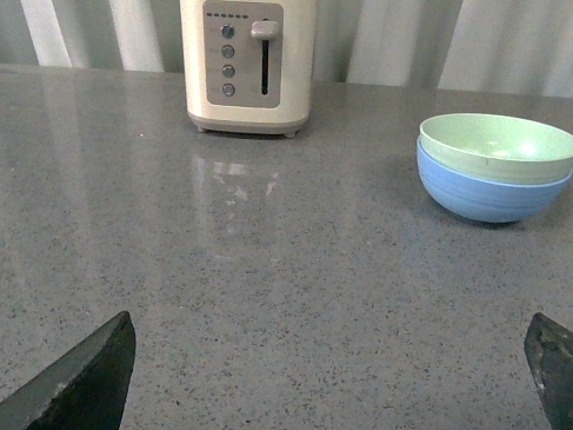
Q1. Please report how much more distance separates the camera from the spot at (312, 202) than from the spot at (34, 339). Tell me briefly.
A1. Around 16.4 cm deeper.

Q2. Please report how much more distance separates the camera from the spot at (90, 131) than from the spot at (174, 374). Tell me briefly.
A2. Around 31.5 cm deeper.

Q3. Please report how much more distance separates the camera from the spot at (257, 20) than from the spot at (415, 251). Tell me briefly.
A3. Around 11.2 cm deeper.

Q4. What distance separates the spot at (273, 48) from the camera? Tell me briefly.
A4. The depth is 50.6 cm.

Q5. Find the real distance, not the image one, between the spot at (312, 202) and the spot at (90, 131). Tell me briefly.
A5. I get 31.3 cm.

